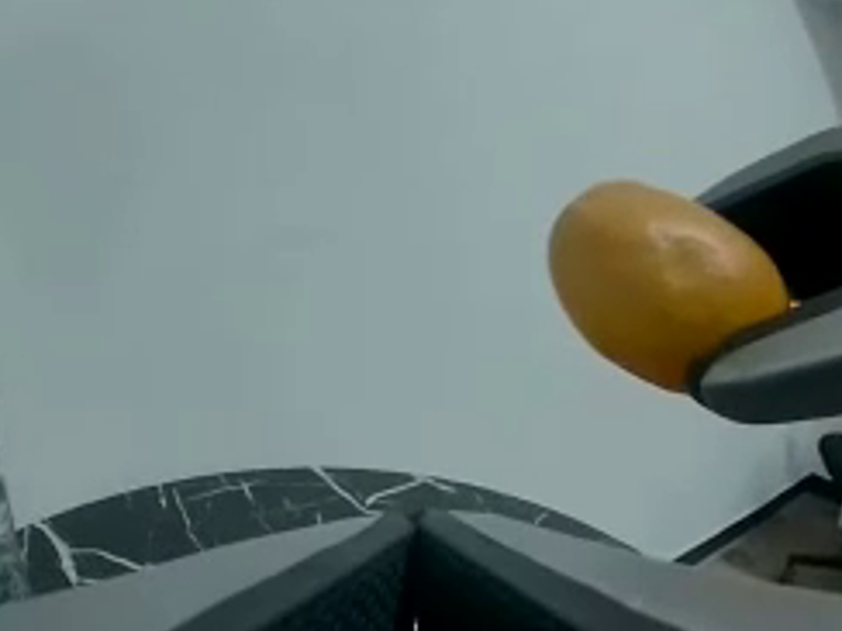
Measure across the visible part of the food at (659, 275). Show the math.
True span ~ 5.6 cm
Edge pixels: (590, 345), (717, 218)
Apparent span = sqrt((717 - 590)**2 + (345 - 218)**2) = 180 px
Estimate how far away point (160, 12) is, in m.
0.642
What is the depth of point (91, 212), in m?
0.615
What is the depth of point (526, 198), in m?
0.958
